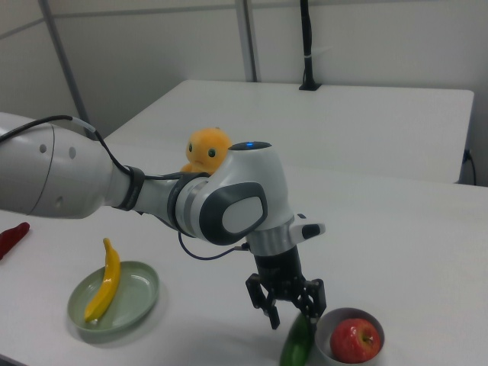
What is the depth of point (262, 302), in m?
0.839
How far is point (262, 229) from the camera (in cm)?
71.9
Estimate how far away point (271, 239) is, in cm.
72.4
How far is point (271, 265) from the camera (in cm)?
74.8
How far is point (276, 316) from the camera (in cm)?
84.4
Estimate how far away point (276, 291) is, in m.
0.797
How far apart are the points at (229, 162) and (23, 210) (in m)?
0.288
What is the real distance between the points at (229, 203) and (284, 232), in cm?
12.8
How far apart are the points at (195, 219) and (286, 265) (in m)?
0.186
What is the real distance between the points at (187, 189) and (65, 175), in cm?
21.7
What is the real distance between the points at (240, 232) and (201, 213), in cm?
6.3
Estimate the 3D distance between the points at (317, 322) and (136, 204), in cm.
37.3
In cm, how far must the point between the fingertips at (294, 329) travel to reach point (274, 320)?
3.8
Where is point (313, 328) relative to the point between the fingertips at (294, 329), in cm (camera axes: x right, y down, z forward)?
2.9, -1.1, -3.2
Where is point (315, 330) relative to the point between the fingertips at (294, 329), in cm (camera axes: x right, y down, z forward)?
3.2, -0.7, -3.2
